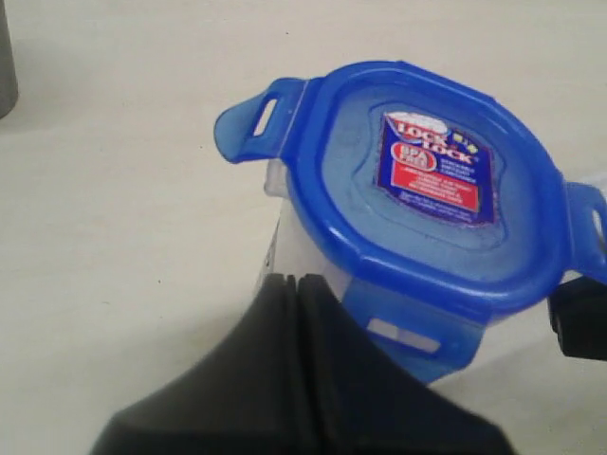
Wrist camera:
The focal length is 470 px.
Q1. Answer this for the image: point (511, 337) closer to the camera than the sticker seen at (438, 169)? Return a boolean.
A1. false

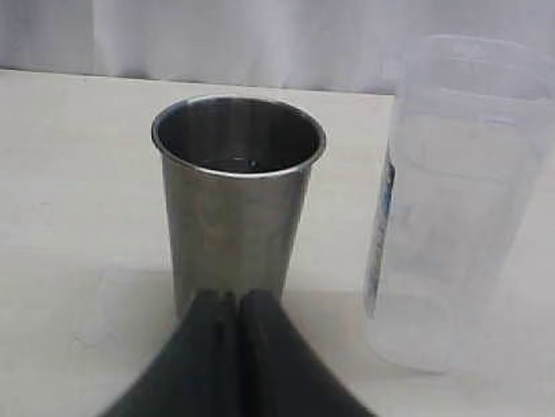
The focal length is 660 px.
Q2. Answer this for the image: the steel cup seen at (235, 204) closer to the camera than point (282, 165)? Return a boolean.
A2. true

